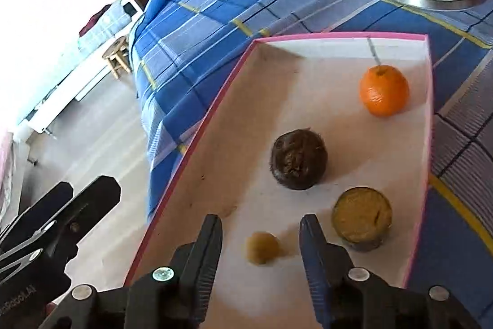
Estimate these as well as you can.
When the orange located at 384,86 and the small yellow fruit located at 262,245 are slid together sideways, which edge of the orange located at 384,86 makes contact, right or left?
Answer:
Left.
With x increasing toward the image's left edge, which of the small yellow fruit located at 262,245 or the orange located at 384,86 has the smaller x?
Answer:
The orange.
